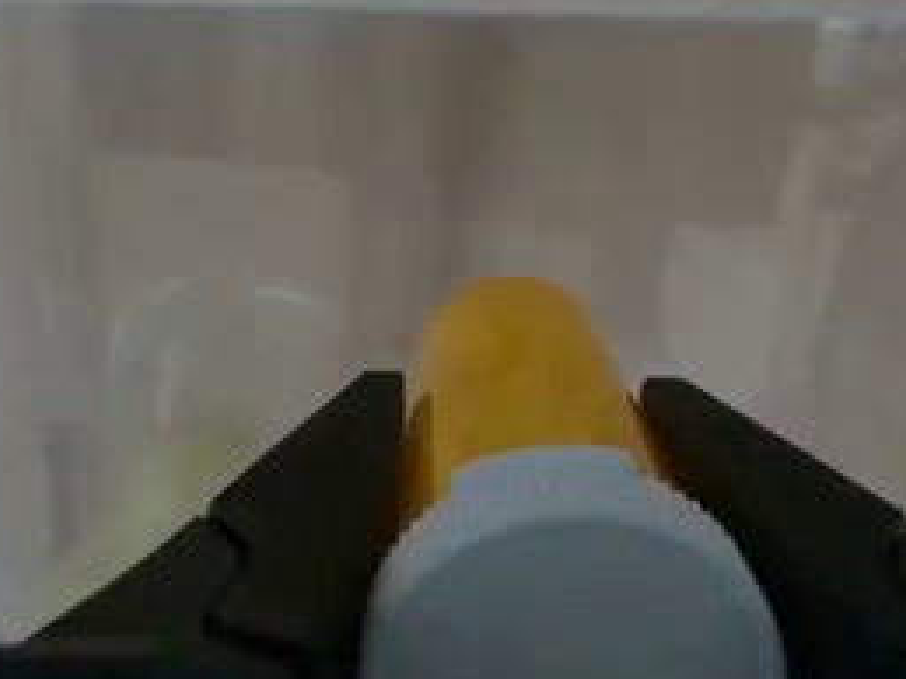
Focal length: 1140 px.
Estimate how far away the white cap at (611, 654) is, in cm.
6.6
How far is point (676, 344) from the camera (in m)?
0.177
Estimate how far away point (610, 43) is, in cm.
16.4
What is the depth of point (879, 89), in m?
0.161
